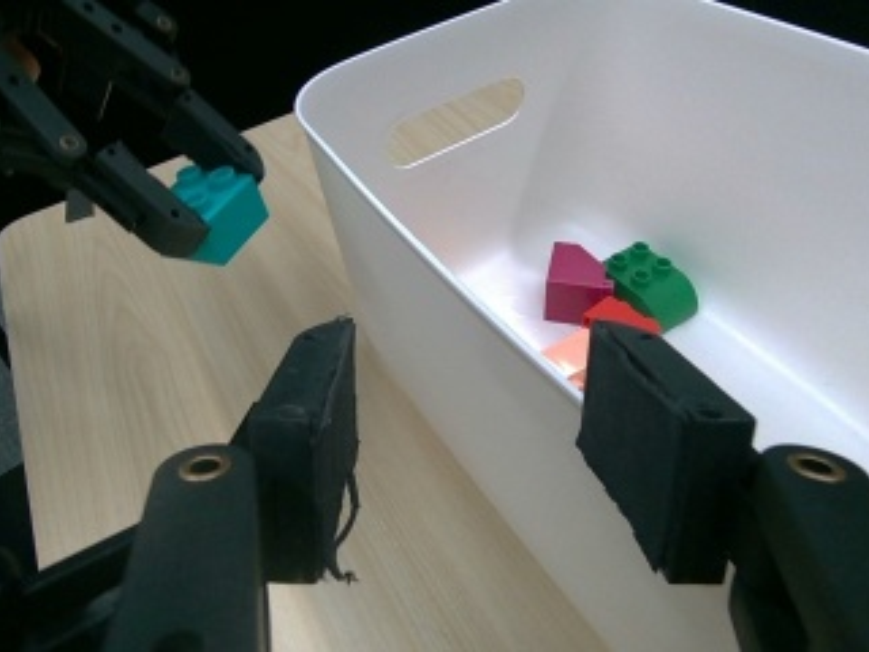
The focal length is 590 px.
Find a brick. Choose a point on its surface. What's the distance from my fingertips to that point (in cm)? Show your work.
Where the fingertips would meet: at (466, 359), depth: about 11.2 cm
Brick: at (215, 207), depth: about 20.9 cm
Forward = object depth - fingertip depth = 20.9 - 11.2 = 9.7 cm
Right of the fingertips: about -8.1 cm
Down from the fingertips: about -4.8 cm
Straight-line distance = sqrt(forward^2 + right^2 + down^2) = sqrt(9.7^2 + (-8.1)^2 + (-4.8)^2) = 13.5 cm
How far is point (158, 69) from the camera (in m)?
0.212
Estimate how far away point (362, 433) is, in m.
0.300
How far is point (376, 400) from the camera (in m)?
0.312
